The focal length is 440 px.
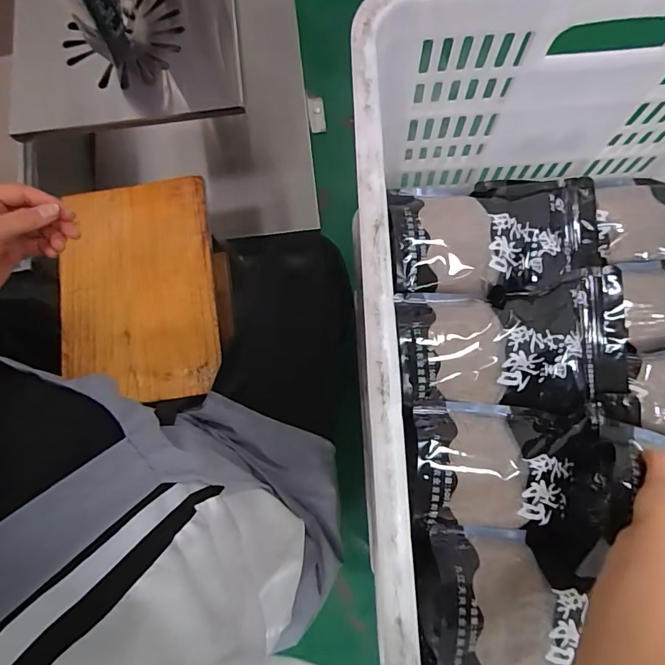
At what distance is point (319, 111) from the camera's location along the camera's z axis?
1062 mm

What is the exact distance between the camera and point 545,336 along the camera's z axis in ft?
1.501

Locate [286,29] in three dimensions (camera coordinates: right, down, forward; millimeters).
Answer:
(-108, -712, 1045)

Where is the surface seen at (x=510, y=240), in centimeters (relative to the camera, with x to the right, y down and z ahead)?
(19.7, -10.2, 49.2)

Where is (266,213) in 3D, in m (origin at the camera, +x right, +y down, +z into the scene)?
(-0.136, -0.247, 0.920)

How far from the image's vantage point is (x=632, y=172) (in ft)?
1.794

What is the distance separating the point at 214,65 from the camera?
2.567ft

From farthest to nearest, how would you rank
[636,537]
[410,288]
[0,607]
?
[410,288]
[636,537]
[0,607]

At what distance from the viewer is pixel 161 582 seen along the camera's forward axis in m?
0.199

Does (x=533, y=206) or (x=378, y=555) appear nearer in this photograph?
(x=378, y=555)

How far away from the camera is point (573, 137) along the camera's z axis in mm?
472

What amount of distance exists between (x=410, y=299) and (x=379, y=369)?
222 millimetres

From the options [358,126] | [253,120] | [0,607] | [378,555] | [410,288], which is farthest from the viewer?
[253,120]

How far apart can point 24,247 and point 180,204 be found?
0.245 meters

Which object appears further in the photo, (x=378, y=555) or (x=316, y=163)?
(x=316, y=163)

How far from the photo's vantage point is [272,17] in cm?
104.4

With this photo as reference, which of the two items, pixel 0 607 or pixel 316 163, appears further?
pixel 316 163

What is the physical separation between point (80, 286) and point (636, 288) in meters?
0.702

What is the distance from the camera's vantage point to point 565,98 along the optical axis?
0.418 m

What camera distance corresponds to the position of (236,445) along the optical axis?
0.499 metres

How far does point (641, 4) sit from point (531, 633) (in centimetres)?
51.2

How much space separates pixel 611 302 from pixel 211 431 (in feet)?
1.544

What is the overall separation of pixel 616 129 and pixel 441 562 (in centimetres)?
47.0
